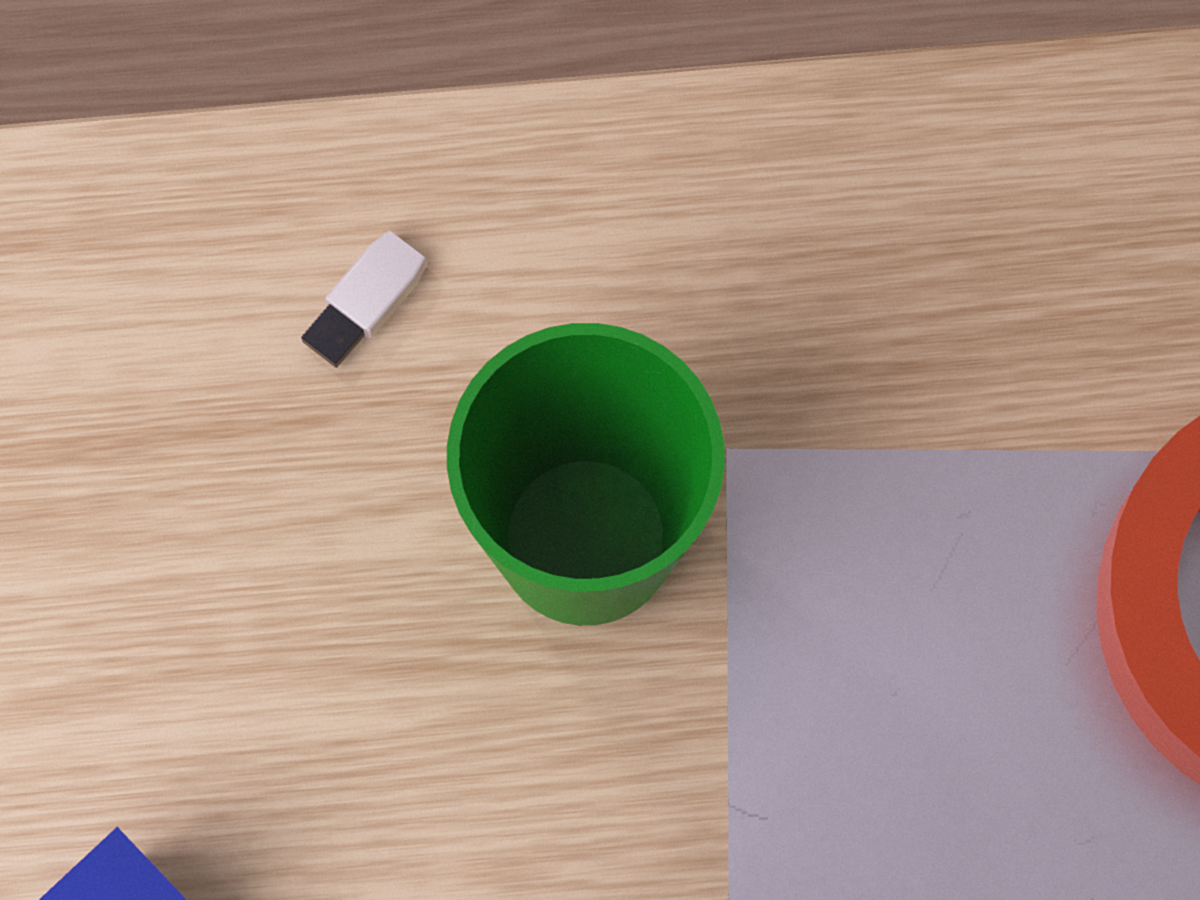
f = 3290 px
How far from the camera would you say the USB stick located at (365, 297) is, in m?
0.869 m.
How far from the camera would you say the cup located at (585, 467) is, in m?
0.861 m.
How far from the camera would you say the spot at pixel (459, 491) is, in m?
0.776 m.
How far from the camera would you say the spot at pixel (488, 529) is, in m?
0.809 m.
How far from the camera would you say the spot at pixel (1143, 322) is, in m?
0.876 m.
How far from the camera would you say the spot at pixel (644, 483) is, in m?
0.857 m.
